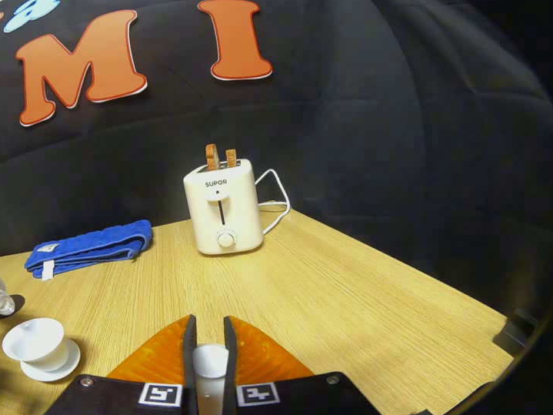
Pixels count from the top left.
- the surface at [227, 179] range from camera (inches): 15
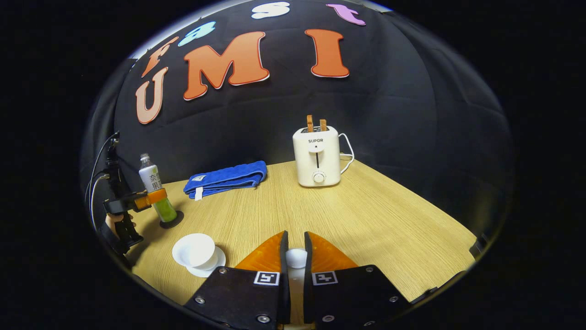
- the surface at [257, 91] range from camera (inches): 19
